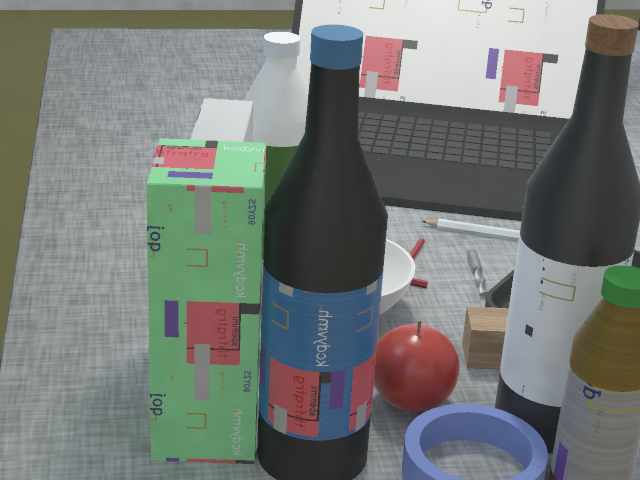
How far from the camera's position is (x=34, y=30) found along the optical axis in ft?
12.31

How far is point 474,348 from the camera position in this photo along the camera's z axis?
924mm

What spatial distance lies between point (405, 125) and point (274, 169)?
37.1 cm

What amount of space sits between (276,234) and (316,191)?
0.04 m

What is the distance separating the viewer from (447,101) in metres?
1.38

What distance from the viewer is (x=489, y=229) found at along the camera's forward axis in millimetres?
1129

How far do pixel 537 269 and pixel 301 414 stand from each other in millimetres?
181

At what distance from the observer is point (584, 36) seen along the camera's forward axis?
1365 mm

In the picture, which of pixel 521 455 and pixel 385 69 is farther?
pixel 385 69

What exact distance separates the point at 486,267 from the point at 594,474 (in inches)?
13.19

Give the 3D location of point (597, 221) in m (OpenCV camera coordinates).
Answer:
(0.175, -0.012, 0.757)

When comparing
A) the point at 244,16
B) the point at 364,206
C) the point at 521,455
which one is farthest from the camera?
the point at 244,16

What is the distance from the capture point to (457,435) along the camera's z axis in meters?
0.85

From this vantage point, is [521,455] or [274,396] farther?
[521,455]

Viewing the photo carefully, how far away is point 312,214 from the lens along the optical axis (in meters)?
0.71

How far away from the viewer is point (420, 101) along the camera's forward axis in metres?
1.38

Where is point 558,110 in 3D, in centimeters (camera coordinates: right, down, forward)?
(27.1, -14.7, 136.3)
